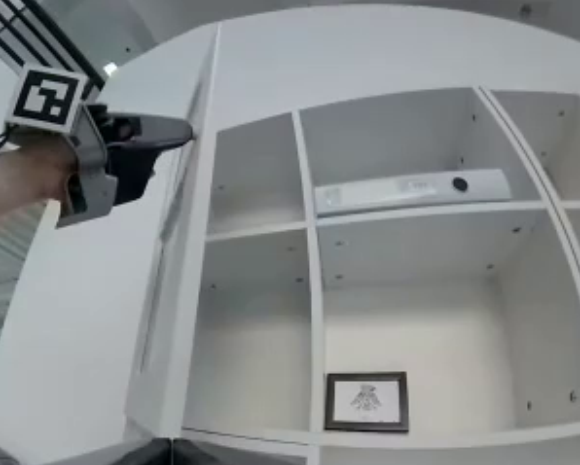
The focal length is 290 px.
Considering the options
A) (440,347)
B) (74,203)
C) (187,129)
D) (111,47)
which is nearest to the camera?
(74,203)

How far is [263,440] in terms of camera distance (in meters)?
0.316

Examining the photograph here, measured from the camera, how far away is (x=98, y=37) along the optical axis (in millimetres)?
2791

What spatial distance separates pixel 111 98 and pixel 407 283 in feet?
6.625

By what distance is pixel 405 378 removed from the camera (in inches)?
21.20

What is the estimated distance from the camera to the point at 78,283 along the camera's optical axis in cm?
83.8

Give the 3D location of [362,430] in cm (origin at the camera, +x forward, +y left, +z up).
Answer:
(48.3, -15.7, -34.6)

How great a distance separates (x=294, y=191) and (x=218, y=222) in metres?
0.228

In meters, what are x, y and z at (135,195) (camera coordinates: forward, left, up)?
(0.330, 0.184, 0.052)

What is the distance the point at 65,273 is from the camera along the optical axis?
885 mm

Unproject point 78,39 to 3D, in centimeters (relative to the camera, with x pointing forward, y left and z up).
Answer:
(270.4, 222.0, 246.9)

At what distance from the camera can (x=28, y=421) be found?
0.551m

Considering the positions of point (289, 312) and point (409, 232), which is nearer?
point (409, 232)

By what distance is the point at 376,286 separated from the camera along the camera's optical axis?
0.668 metres

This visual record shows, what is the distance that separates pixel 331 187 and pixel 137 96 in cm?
158.0

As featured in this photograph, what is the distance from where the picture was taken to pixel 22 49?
1343mm

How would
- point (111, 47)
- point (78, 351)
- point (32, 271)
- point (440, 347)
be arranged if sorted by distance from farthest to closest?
1. point (111, 47)
2. point (32, 271)
3. point (78, 351)
4. point (440, 347)

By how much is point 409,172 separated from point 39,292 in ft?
4.416

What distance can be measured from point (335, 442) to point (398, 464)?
26.7 cm

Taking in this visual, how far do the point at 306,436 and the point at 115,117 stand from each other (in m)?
0.416

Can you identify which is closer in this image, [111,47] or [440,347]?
[440,347]

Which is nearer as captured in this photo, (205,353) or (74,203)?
(74,203)

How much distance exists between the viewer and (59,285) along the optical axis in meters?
0.858
